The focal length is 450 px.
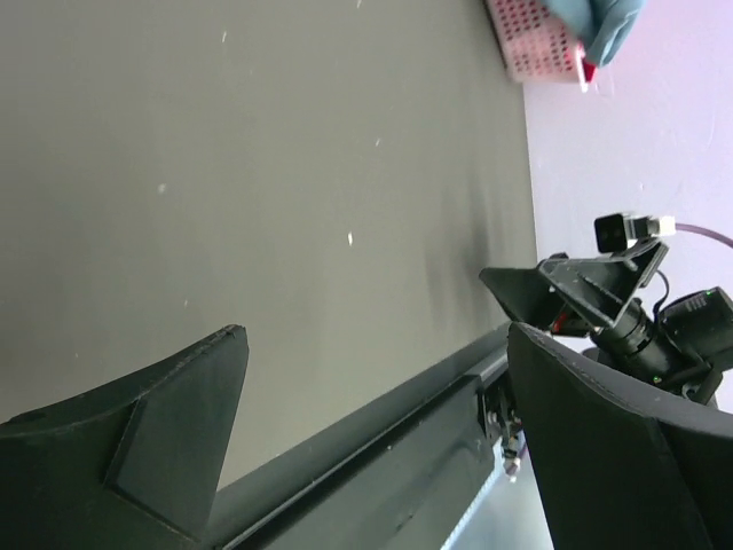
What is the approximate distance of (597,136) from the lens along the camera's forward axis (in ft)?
2.464

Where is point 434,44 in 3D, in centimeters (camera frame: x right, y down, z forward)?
(6.2, -23.0, 44.1)

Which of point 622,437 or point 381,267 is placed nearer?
point 622,437

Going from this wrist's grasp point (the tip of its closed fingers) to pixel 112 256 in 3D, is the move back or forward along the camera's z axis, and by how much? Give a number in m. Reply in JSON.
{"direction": "forward", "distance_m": 0.026}

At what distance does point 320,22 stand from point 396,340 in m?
0.232

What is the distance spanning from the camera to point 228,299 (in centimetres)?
22.0

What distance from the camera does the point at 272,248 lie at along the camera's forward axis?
24.7 cm

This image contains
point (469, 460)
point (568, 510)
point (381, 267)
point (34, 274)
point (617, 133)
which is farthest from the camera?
point (617, 133)

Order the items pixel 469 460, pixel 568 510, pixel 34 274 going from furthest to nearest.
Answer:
pixel 469 460 → pixel 34 274 → pixel 568 510

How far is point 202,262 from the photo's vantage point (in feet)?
0.684

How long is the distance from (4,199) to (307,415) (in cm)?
18.0

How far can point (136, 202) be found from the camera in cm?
18.4

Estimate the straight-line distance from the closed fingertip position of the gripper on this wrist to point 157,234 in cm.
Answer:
10.9

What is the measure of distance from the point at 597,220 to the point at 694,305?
0.433 feet

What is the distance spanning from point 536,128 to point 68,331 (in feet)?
2.648

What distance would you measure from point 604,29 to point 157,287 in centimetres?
58.9

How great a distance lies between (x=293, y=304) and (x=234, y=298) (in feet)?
0.140

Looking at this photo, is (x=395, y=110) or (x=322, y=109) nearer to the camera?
(x=322, y=109)

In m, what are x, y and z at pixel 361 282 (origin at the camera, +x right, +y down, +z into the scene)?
(-0.008, 0.005, 0.316)

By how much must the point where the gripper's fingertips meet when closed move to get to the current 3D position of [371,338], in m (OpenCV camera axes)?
(-0.001, 0.026, 0.175)

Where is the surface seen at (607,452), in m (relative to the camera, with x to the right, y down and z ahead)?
(0.044, 0.033, 0.083)

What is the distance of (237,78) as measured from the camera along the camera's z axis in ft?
0.760

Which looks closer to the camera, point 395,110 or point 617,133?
point 395,110

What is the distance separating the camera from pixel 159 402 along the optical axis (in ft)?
0.296

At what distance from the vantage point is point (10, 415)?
14.5cm

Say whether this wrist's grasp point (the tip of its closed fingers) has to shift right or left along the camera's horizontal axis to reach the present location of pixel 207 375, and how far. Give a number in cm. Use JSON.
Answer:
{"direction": "left", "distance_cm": 4.4}

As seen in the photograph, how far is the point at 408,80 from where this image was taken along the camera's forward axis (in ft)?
1.277
